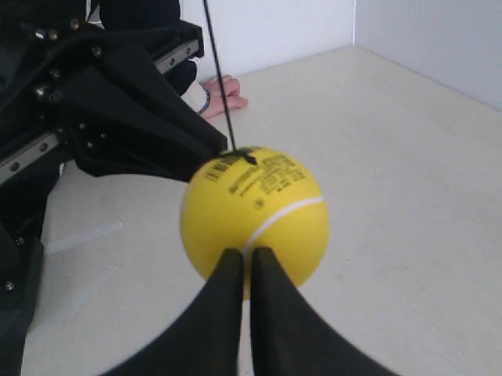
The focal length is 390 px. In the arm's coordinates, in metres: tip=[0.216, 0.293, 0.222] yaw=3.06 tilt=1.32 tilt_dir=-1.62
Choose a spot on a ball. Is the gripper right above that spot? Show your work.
Ball: pixel (255, 215)
Where the gripper would land: (248, 273)
Error right in the picture ≈ 0.004 m
Error up in the picture ≈ 0.007 m
Picture right, in the arm's axes = (cos(yaw), sin(yaw)) = (cos(3.06), sin(3.06)) = (-0.997, 0.082)
Picture up, in the arm's axes = (-sin(yaw), cos(yaw)) = (-0.082, -0.997)
Move = error right · picture right + error up · picture up = 0.004 · (-0.997, 0.082) + 0.007 · (-0.082, -0.997) = (-0.005, -0.007) m
Target = tip + move = (0.216, 0.293) + (-0.005, -0.007) = (0.211, 0.286) m
Length of the move = √((-0.005)² + (-0.007)²) = 0.009 m
Lined up (within 0.02 m)? 0.009 < 0.02, so yes
